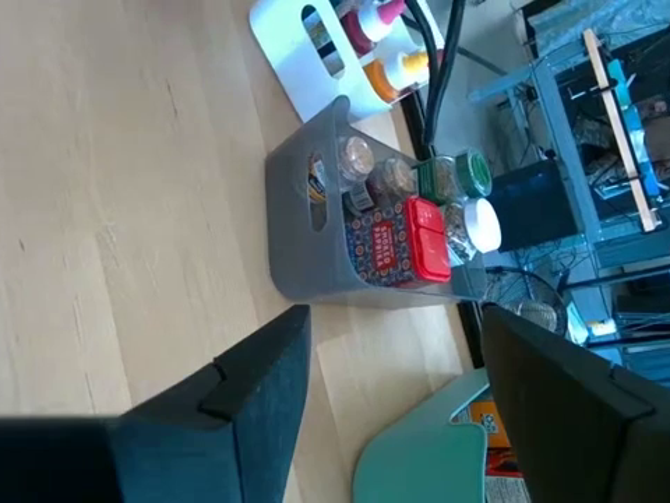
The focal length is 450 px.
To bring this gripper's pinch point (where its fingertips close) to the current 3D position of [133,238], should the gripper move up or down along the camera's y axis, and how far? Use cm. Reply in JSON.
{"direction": "up", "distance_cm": 2.6}

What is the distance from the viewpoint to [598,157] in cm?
314.0

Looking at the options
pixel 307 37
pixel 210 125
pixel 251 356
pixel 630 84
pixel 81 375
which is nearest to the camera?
pixel 251 356

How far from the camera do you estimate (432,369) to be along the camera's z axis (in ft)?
1.518

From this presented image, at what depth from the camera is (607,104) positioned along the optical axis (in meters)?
2.563

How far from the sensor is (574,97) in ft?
9.144

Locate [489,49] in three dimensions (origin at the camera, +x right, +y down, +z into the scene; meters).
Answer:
(1.189, -1.552, 3.404)

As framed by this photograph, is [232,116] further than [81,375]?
Yes

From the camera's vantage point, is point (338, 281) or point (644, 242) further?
point (644, 242)

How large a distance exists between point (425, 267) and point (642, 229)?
2.935m

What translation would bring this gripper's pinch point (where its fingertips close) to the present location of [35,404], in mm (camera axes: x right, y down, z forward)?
(-154, 53, 107)

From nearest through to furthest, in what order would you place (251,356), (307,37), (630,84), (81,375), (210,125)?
(251,356) < (81,375) < (210,125) < (307,37) < (630,84)

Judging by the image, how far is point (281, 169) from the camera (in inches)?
13.52

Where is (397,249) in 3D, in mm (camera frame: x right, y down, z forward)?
(48, -2, 348)

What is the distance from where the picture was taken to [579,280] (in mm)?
3241

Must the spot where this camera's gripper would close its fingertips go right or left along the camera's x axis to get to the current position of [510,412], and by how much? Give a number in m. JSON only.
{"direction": "right", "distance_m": 0.019}

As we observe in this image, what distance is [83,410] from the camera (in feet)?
0.751

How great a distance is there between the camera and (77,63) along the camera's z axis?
0.270 meters

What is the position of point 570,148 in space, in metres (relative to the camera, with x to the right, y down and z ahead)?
(1.486, -0.648, 2.769)

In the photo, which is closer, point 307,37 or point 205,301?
point 205,301

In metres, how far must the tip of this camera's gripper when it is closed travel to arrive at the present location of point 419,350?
0.362

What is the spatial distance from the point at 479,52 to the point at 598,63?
962 mm

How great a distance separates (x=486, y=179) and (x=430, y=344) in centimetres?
18.1

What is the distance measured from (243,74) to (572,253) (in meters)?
3.395

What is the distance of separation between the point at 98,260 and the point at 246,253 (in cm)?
10.0

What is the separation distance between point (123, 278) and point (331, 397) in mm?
177

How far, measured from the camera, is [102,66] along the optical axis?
0.921ft
